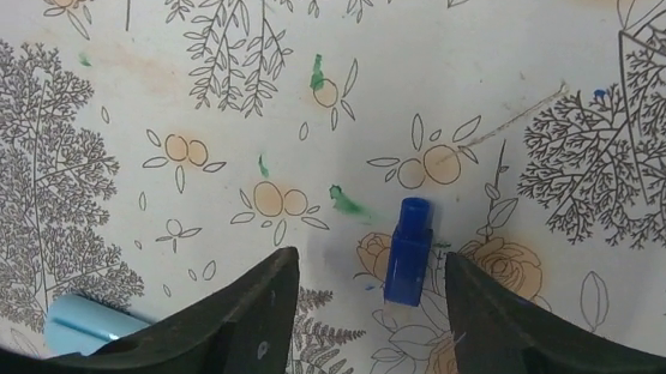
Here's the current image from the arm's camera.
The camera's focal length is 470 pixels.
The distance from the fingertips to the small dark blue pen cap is 0.6 inches.
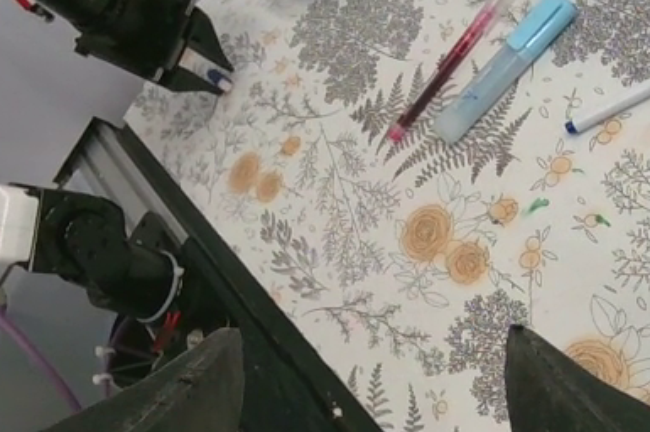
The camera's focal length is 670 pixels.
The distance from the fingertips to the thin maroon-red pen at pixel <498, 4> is 14.9 inches.
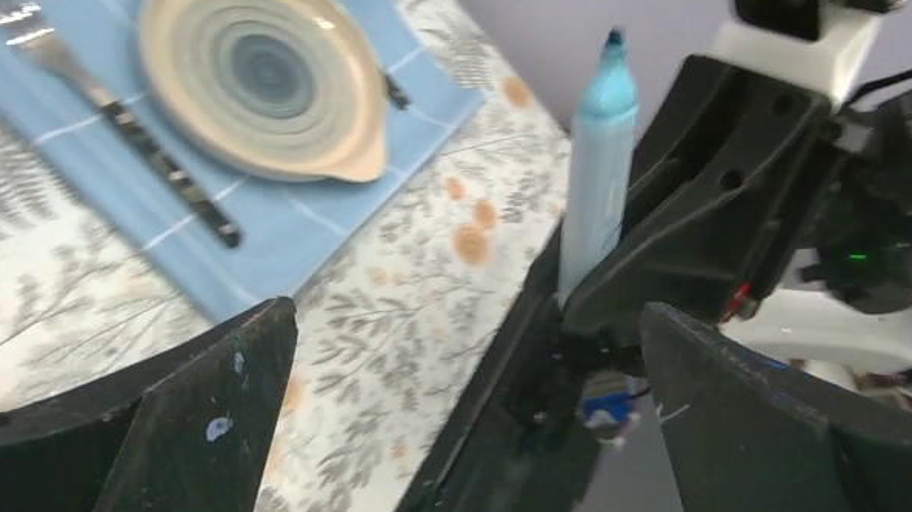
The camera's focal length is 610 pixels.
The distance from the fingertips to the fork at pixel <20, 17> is 14.9 inches.
